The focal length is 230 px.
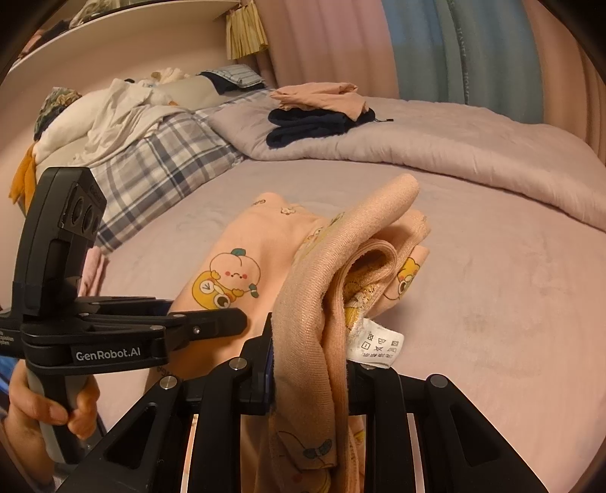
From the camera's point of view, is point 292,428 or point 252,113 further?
point 252,113

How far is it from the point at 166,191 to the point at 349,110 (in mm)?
492

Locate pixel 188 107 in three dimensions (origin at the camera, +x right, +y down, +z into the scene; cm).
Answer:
(-42.7, -54.3, 66.7)

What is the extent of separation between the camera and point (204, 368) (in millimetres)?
131

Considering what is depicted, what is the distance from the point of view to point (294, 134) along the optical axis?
1.742 feet

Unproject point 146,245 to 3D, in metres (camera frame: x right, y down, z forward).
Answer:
(-0.333, -0.017, 0.415)

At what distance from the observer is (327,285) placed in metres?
0.08

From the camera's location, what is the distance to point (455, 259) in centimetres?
23.7

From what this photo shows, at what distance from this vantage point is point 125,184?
419 mm

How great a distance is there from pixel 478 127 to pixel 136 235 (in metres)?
0.97

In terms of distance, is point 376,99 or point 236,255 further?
point 376,99

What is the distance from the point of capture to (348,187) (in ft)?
1.36

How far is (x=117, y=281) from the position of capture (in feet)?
1.11

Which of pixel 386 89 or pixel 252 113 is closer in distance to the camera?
pixel 252 113

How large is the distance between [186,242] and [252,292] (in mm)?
285

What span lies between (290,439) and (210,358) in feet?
0.28

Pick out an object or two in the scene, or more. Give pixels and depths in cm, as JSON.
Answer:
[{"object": "quilt", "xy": [455, 148], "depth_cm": 35.7}, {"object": "white care tag", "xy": [375, 345], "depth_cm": 9.5}]

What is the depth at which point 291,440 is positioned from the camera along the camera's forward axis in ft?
0.23
